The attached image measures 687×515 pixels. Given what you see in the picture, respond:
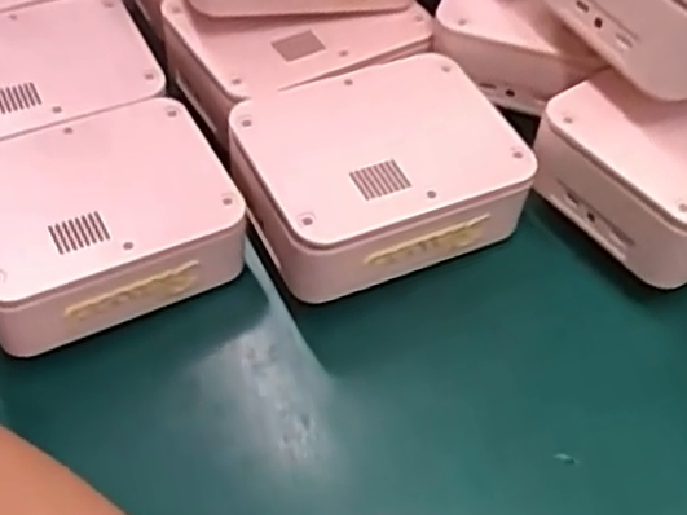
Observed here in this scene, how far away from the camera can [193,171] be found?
0.45 meters

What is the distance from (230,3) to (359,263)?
0.508 feet

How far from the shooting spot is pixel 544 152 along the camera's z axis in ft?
1.46

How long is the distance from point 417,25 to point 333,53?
0.05 meters

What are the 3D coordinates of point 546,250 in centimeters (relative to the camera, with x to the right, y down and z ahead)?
(10.0, -0.4, 46.3)

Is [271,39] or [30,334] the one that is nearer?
[30,334]

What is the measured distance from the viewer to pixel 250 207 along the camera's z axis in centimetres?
44.7

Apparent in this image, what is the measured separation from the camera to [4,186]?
0.43m

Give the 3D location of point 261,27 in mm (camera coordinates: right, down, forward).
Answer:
(-43, -120, 484)

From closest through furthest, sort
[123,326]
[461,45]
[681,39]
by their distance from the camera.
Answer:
1. [681,39]
2. [123,326]
3. [461,45]

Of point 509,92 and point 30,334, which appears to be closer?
point 30,334

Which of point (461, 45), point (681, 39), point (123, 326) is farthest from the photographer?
point (461, 45)

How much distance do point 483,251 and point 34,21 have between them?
0.28 metres

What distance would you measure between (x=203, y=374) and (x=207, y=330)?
0.087 feet

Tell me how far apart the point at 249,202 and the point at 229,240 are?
0.068 feet

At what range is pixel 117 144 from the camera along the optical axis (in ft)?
1.50

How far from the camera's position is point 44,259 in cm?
41.1

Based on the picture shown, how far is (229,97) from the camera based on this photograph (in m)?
0.46

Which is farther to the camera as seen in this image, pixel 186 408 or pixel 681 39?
pixel 186 408

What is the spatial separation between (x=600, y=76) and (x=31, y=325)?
0.29 meters

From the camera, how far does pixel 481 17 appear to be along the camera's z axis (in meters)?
0.49

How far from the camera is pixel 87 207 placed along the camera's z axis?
42.5 cm

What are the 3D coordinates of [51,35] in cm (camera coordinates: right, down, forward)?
(-15.8, -12.0, 49.5)
